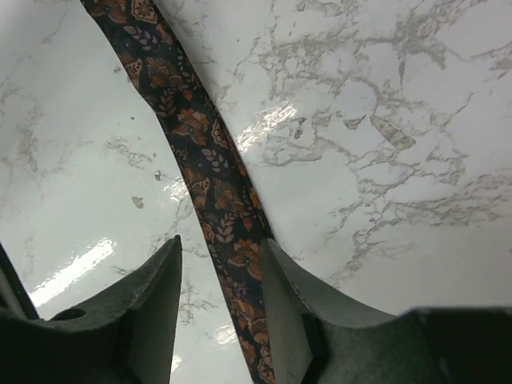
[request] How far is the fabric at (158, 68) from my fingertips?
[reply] About 12.4cm.
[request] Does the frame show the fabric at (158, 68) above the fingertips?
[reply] Yes.
